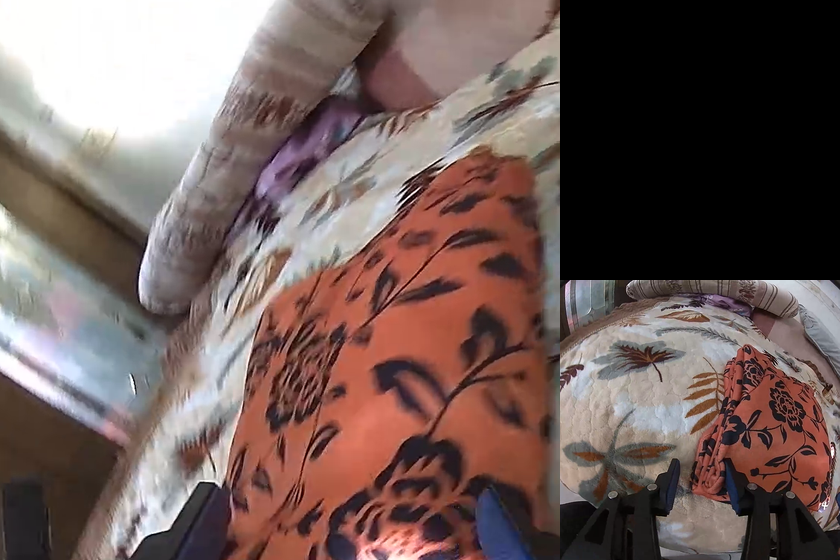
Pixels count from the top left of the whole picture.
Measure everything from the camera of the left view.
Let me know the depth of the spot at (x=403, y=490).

It's 14.5 cm away.

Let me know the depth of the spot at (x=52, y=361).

It's 105.8 cm away.

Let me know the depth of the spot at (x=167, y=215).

It's 82.8 cm away.

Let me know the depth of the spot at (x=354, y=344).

It's 23.6 cm away.

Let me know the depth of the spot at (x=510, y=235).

It's 21.3 cm away.

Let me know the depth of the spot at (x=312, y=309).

It's 33.3 cm away.

